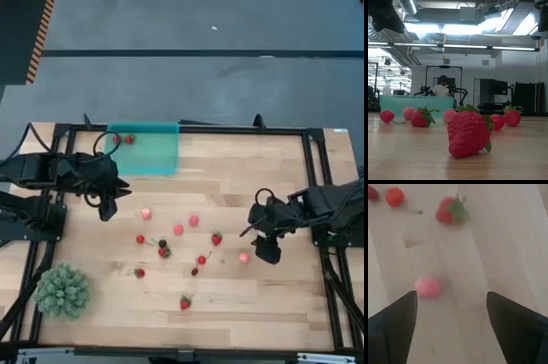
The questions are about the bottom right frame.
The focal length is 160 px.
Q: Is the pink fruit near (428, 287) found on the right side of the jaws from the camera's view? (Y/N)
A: N
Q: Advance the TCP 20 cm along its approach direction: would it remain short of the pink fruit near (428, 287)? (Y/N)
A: N
